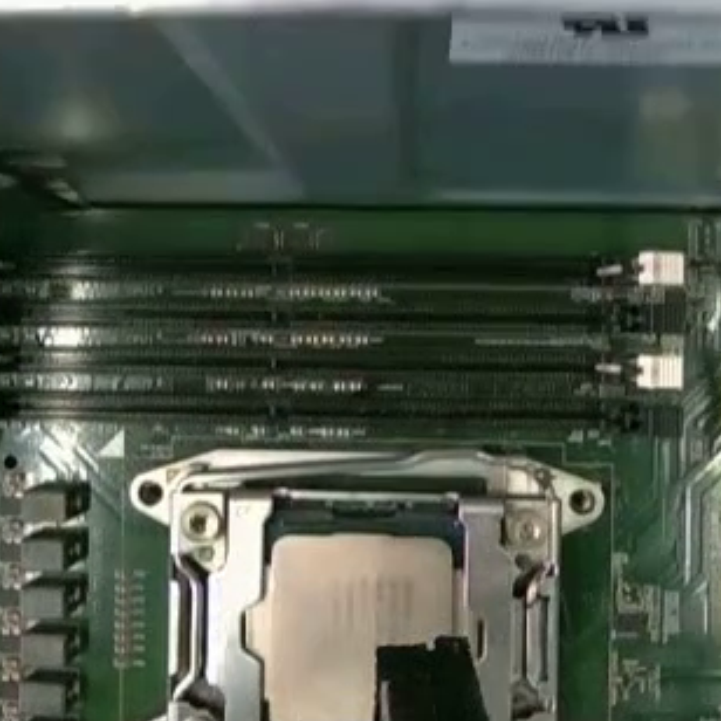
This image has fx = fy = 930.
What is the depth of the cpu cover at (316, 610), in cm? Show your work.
True size ~ 8.3 cm
Endpoints: (170, 609), (561, 612)
Size in the image = sqrt((561 - 170)**2 + (612 - 609)**2) = 391 px
Depth = focal length * true size / size in the image = 930 * 8.3 / 391 = 19.7 cm
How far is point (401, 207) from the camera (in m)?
0.199
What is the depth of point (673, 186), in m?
0.174
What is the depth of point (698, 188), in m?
0.175
